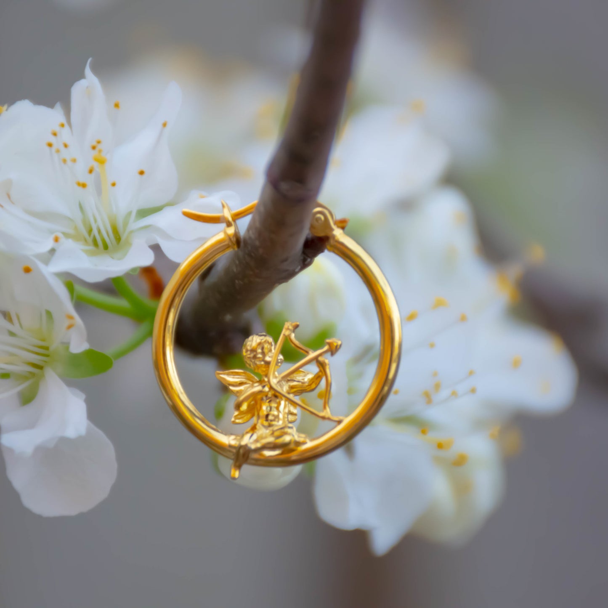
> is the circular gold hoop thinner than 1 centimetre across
Nope
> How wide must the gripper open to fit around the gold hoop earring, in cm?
2.0 centimetres
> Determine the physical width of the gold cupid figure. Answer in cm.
1.0 centimetres
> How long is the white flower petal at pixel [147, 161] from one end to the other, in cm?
1.1 centimetres
